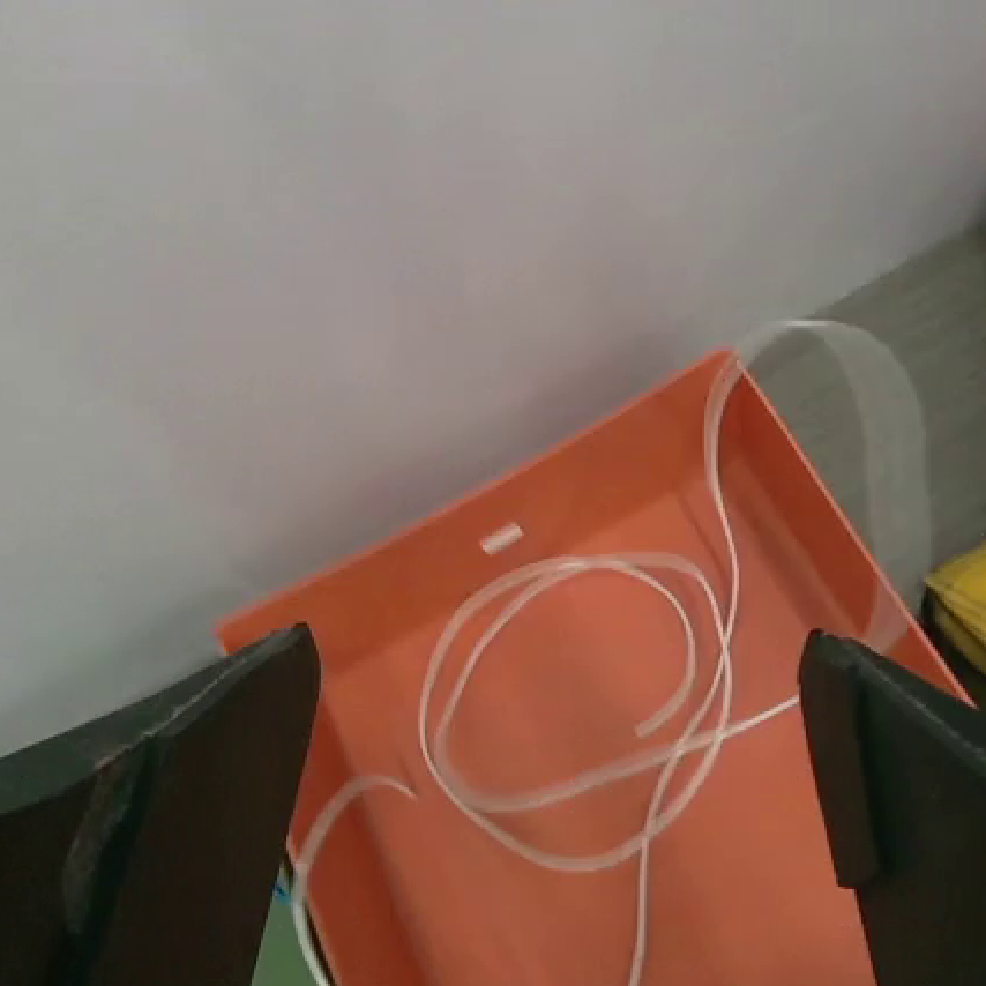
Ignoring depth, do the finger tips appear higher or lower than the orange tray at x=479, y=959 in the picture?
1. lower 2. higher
2
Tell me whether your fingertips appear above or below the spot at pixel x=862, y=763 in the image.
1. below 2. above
2
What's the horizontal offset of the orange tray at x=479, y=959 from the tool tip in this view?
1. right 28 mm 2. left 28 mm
2
